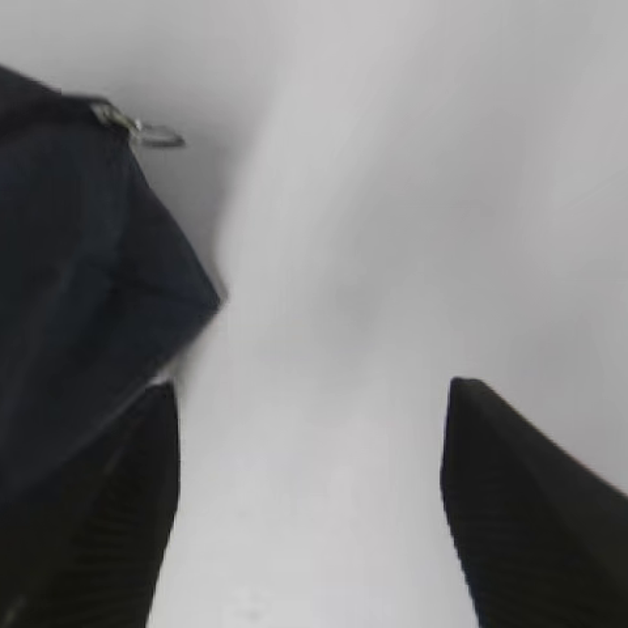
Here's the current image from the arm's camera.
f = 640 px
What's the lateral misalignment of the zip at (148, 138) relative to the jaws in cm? left by 8.3cm
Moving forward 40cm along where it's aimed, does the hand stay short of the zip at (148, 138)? no
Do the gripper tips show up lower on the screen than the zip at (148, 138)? yes
